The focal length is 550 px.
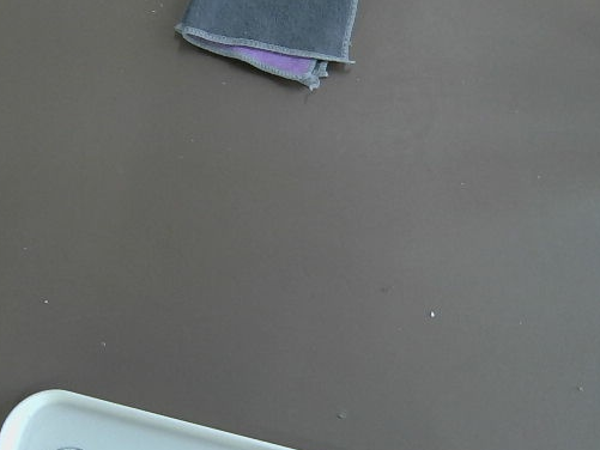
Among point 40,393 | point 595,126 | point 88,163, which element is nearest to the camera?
point 40,393

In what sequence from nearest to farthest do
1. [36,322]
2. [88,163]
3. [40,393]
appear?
[40,393], [36,322], [88,163]

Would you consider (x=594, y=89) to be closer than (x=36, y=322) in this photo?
No

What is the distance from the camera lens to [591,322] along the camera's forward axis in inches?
15.98

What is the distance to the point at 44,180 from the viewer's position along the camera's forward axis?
40.5cm

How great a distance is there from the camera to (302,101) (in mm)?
434

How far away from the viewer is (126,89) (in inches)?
16.80

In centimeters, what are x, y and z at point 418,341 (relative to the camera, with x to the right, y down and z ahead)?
(8.4, 8.3, 39.4)

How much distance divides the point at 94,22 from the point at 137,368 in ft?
0.896

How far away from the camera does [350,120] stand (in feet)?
1.418

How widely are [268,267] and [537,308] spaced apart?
0.195m

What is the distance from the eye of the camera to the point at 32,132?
413 millimetres

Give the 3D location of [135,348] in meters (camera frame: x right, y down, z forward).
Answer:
(-0.115, 0.087, 0.380)

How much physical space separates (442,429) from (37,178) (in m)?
0.342

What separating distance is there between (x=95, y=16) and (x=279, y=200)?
0.694ft

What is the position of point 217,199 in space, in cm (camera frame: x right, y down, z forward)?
(-6.1, -1.9, 41.0)

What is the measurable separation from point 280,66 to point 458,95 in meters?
0.140

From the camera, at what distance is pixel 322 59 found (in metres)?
0.435

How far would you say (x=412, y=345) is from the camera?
15.48 inches

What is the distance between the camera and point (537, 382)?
39.3cm

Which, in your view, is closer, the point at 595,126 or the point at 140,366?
the point at 140,366

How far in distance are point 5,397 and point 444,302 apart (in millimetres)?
315

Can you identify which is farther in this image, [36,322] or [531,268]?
[531,268]
